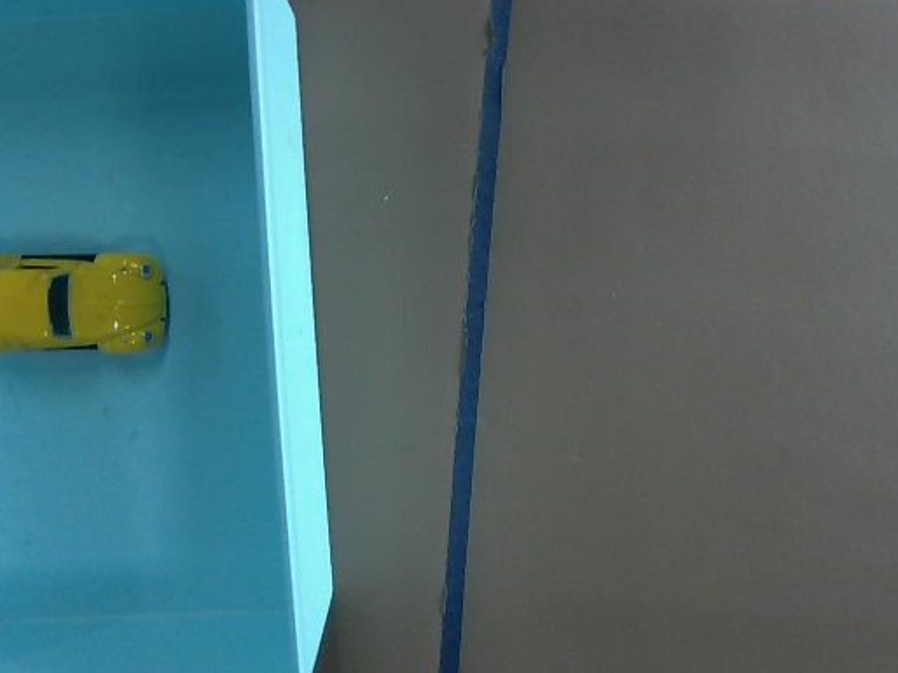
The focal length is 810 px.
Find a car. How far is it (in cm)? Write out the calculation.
Pixel: (34, 301)
Endpoints: (55, 256), (55, 348)
Span in the image = 348 - 256 = 92 px
Actual span ≈ 4.5 cm
Depth = focal length · actual span / span in the image = 810 · 4.5 / 92 = 39.6 cm
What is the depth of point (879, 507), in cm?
40.6
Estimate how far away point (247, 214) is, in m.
0.405
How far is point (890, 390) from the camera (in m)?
0.403
